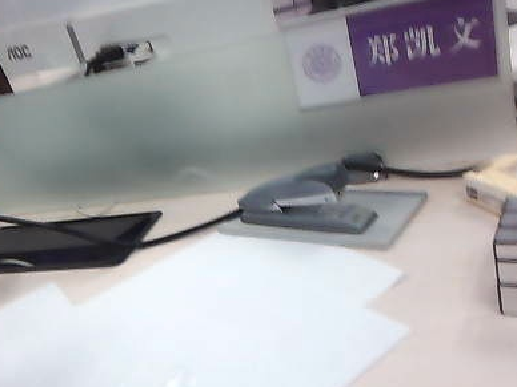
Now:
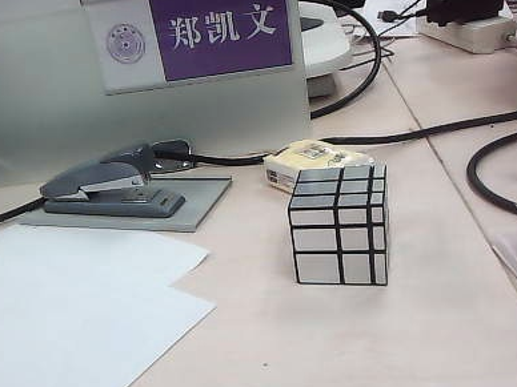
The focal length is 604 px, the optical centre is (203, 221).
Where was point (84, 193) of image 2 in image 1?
[278, 206]
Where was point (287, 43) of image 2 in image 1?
[492, 54]
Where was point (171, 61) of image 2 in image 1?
[366, 78]
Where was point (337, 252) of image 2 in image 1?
out of view
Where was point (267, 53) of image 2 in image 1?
[469, 66]
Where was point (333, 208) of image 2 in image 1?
out of view
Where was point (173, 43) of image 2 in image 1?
[370, 60]
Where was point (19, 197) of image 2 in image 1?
[218, 206]
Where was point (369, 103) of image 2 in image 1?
out of view
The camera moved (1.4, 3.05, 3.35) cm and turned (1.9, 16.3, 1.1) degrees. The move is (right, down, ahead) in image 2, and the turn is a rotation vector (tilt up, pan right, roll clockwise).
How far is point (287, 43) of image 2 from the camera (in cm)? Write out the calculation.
Match in image 1: (492, 54)
Lens distortion: small
Without the rotation = (492, 54) rotated by (-1.9, -16.3, -1.1) degrees = (297, 85)
Disparity in y = 85 - 43 = 42 px
Pixels from centre = 85 - 221 = -136 px
Depth = (focal length × move down - pixels from centre × move ahead) / disparity = (604 × 3.05 - (-136) × 3.35) / 42 = (1842.2 - (-455.6)) / 42 = 2297.8 / 42 = 54.7 cm
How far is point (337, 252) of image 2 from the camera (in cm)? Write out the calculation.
Match in image 1: out of view, so can't triangulate
Estimated depth ≈ 37.7 cm
